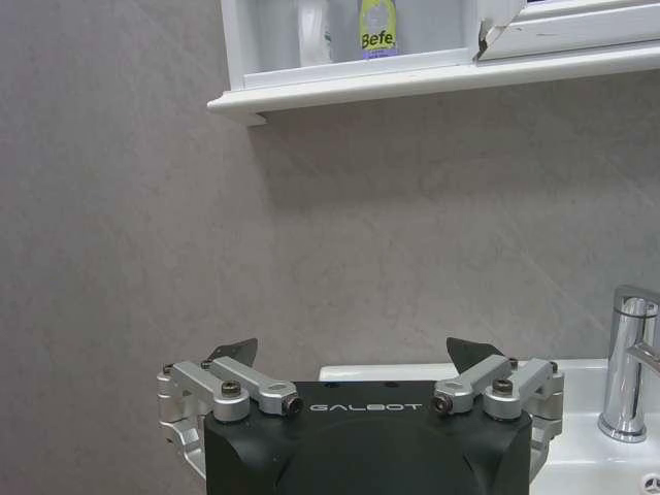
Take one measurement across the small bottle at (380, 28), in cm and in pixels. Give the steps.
True size ≈ 4.2 cm
Endpoints: (359, 29), (395, 28)
Size in the image = √((395 − 359)² + (29 − 28)²) = 36 px
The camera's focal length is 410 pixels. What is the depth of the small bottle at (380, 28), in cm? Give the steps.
Depth = focal length × true size / size in the image = 410 × 4.2 / 36 = 47.8 cm
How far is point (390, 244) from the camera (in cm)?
57.6
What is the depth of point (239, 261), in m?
0.612
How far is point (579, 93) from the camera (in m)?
0.509
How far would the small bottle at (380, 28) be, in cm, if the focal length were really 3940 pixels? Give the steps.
Depth = focal length × true size / size in the image = 3940 × 4.2 / 36 = 459.7 cm
